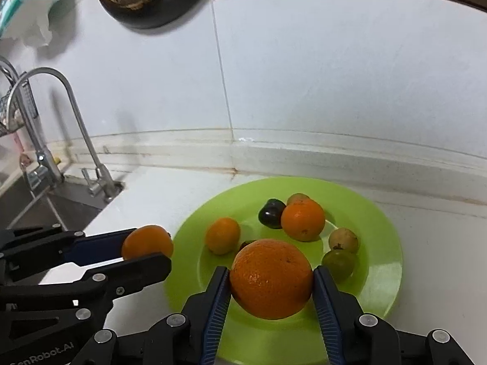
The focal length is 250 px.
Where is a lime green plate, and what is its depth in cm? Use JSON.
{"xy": [383, 283], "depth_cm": 18.5}
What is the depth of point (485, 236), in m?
0.22
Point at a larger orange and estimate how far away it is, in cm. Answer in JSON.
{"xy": [271, 278], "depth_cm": 10.6}
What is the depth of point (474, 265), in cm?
19.6
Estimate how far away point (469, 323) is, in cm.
15.2
